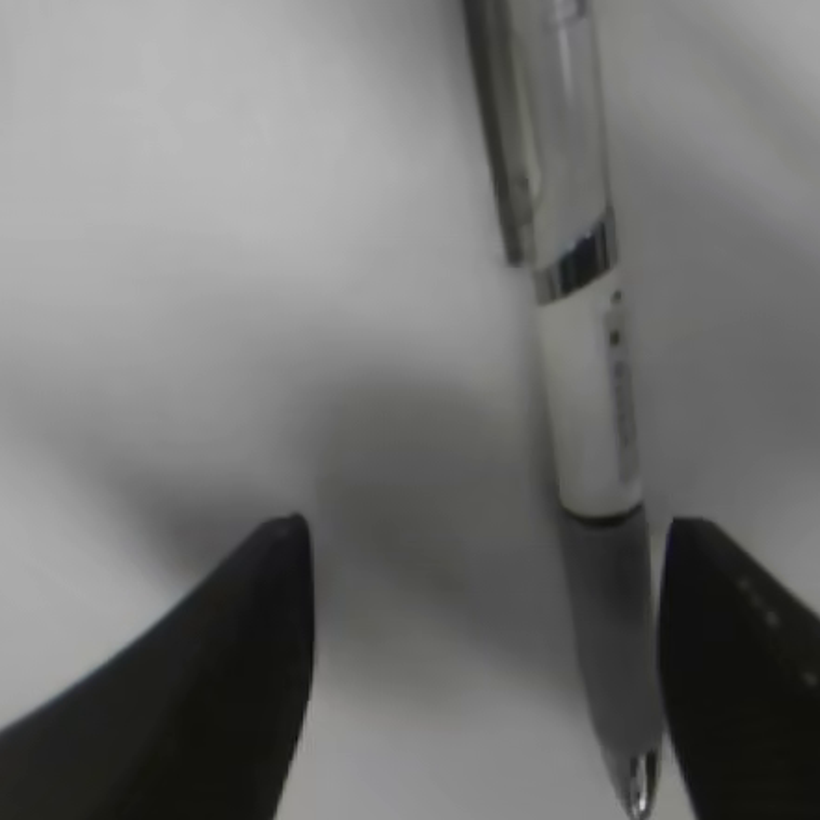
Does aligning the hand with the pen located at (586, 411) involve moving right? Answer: Yes
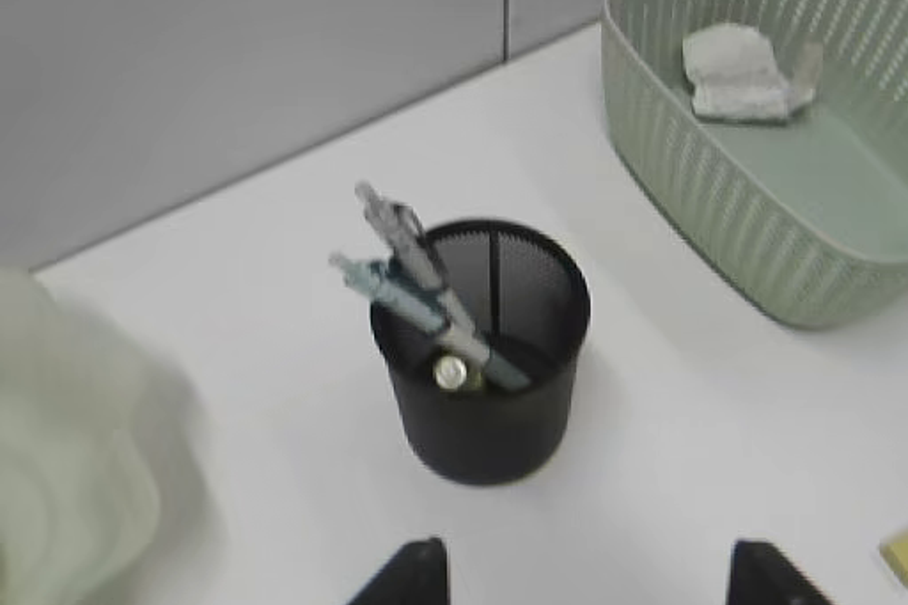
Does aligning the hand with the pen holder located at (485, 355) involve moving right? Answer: No
